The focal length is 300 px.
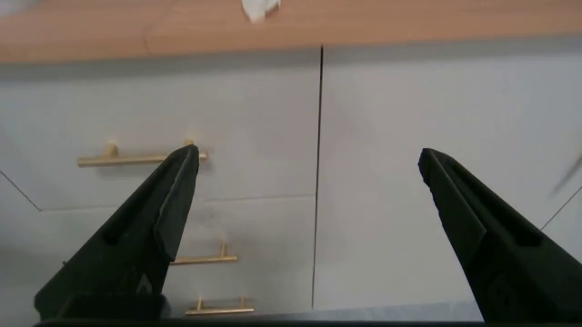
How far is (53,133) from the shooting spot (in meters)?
0.324

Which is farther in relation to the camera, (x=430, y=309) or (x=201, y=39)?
(x=430, y=309)

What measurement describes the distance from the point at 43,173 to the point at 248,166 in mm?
254

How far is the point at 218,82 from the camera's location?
0.298 metres

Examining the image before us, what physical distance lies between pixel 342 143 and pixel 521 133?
233mm

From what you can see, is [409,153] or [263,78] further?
[409,153]

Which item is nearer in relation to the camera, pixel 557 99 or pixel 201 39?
pixel 201 39

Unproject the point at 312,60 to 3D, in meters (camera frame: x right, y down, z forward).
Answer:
(0.022, -0.100, 0.290)

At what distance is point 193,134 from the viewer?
346 millimetres

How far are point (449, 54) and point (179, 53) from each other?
25.5cm

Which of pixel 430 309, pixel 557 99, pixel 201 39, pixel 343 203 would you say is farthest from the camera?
pixel 430 309

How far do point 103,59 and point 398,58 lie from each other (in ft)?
0.902

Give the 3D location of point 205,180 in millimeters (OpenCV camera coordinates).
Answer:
(-115, 24, 406)

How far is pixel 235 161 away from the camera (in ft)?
1.263

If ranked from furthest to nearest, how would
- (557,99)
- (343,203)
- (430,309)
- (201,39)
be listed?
(430,309) > (343,203) > (557,99) > (201,39)

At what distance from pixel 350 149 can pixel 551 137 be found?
27.0cm

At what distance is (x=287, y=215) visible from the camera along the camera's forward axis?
1.591ft

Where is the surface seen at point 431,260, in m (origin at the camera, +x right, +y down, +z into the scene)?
(0.319, 0.219, 0.665)

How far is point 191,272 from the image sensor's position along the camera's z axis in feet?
1.975

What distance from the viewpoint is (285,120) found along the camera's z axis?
0.344 metres

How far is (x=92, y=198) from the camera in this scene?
1.346ft

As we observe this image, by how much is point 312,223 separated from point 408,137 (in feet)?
0.722

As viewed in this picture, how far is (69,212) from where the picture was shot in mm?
426
